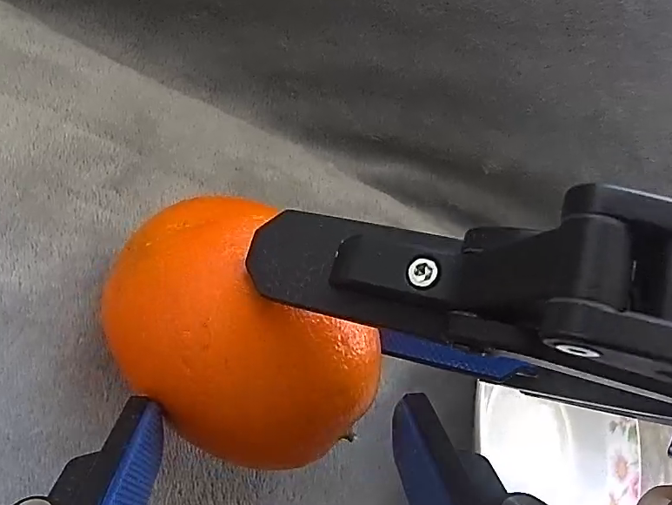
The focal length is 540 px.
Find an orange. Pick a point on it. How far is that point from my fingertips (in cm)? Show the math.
Where the fingertips would meet: at (280, 408), depth ≈ 13.1 cm
Orange: at (259, 382), depth ≈ 13.3 cm
Ahead = object depth - fingertip depth = 13.3 - 13.1 = 0.2 cm
Right of the fingertips ≈ -0.5 cm
Down from the fingertips ≈ -0.6 cm
Straight-line distance = sqrt(ahead^2 + right^2 + down^2) = sqrt(0.2^2 + (-0.5)^2 + (-0.6)^2) = 0.8 cm
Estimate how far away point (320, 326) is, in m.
0.136
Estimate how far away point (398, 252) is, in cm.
11.4
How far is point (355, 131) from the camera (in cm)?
27.6
